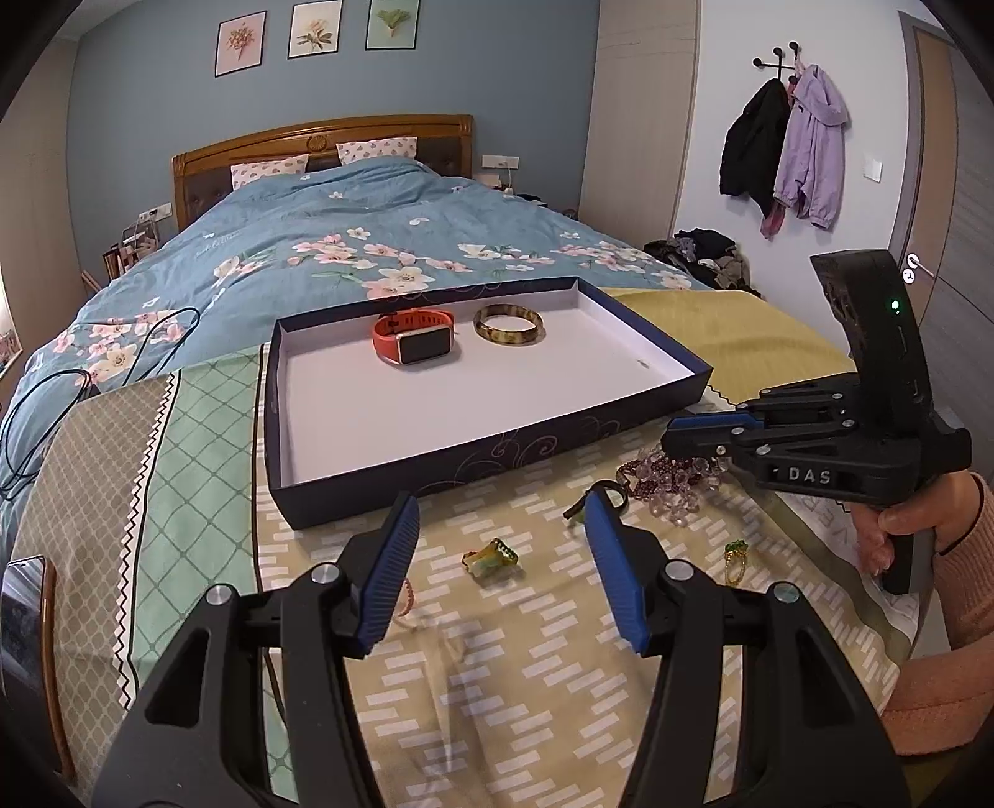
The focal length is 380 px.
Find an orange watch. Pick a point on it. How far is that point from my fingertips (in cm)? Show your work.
Where the fingertips would meet: pixel (500, 500), depth ≈ 13.1 cm
Orange watch: pixel (415, 335), depth ≈ 27.1 cm
Forward = object depth - fingertip depth = 27.1 - 13.1 = 14.0 cm
Right of the fingertips ≈ -6.2 cm
Down from the fingertips ≈ -8.2 cm
Total distance = sqrt(forward^2 + right^2 + down^2) = sqrt(14.0^2 + (-6.2)^2 + (-8.2)^2) = 17.4 cm
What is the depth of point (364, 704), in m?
0.10
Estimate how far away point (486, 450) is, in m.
0.19
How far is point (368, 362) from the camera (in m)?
0.28
